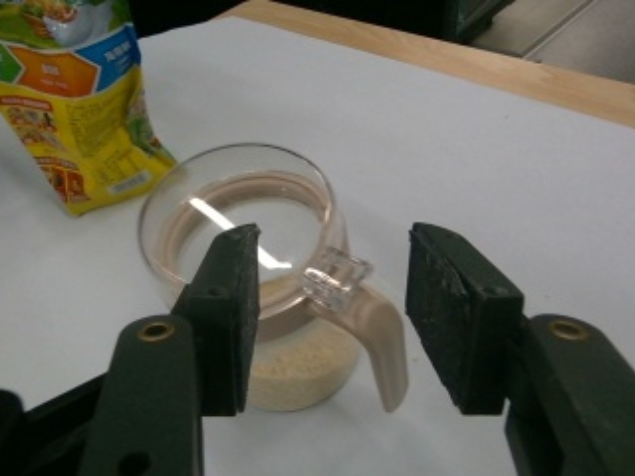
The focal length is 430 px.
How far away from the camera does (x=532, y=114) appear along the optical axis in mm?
340

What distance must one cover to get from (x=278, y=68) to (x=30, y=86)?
25.0cm

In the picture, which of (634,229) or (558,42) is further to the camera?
(558,42)

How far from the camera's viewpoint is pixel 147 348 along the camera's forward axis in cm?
6.5

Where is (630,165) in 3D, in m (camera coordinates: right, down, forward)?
(0.204, -0.047, 0.288)

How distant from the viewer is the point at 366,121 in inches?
14.52

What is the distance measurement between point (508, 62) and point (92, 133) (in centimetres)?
38.8

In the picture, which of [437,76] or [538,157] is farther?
[437,76]

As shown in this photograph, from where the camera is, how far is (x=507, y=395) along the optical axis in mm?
79

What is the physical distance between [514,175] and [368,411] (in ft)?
0.626

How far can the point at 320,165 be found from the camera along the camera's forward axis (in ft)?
1.116

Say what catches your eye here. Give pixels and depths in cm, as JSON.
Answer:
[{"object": "pouch", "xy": [70, 90], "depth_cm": 26.4}, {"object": "cup", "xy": [239, 213], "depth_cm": 19.4}]

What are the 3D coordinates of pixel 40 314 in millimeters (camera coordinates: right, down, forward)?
(-187, 52, 281)

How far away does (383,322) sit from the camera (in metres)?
0.145

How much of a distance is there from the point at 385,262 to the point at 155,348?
21.3cm

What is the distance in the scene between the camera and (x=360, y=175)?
0.324 metres

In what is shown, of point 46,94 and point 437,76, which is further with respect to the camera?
point 437,76

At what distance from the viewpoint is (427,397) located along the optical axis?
0.687ft
